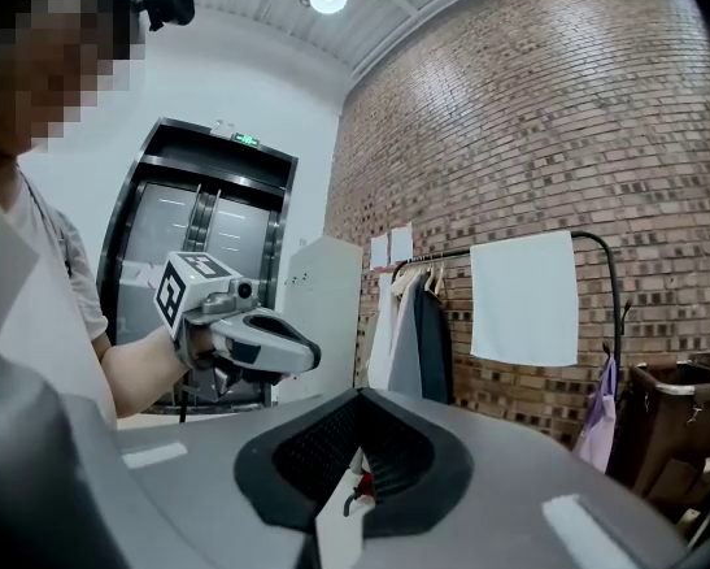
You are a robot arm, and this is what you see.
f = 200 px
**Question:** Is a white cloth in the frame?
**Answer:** Yes.

